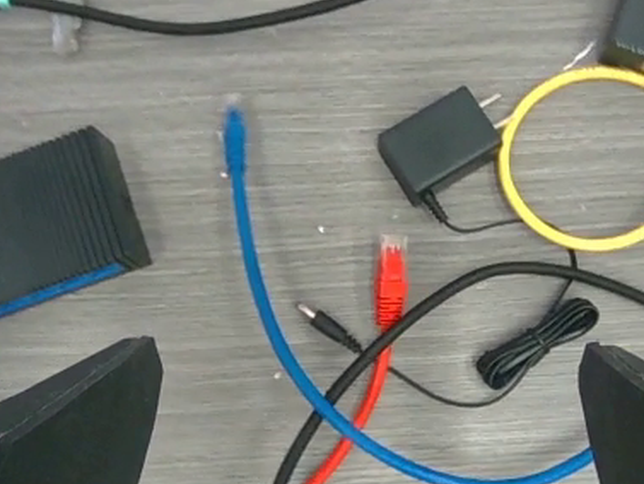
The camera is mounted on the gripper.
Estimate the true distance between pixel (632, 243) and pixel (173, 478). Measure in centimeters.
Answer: Roughly 24.3 centimeters in a straight line.
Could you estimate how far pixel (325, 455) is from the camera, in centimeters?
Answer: Looks like 34.0 centimeters.
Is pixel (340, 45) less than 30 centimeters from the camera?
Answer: no
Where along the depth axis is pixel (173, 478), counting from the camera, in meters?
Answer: That's 0.343 meters.
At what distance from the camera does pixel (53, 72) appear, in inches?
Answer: Roughly 15.3 inches.
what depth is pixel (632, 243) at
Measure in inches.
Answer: 13.6 inches or so.
